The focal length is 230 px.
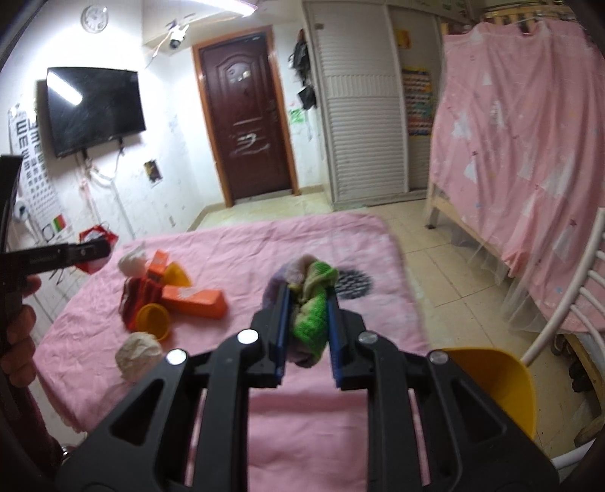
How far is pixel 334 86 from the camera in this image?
1604 millimetres

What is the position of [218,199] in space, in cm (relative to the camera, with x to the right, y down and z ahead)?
(-106.1, -47.6, 265.8)

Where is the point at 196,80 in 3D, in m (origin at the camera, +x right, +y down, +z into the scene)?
(-1.215, -1.740, 1.914)

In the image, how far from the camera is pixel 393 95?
5.414ft

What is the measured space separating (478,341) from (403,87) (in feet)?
6.674

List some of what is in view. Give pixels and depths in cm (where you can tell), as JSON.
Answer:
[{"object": "yellow cup", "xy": [153, 320], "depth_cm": 20.4}, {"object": "white chair", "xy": [567, 303]}, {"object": "orange box", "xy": [195, 299], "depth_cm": 22.6}, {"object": "yellow bin", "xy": [495, 382]}]

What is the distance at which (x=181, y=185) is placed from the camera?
2.131 metres

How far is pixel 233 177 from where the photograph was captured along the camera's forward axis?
8.479 ft

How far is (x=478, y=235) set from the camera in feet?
3.521

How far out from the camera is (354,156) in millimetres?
1923

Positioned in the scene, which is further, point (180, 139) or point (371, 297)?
point (180, 139)

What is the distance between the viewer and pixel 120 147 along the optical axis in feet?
3.791

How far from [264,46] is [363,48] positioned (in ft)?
3.867

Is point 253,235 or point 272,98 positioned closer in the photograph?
point 253,235

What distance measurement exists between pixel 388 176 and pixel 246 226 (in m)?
1.945

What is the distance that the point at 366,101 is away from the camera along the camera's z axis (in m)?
1.677

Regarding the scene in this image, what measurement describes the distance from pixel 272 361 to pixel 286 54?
2668mm
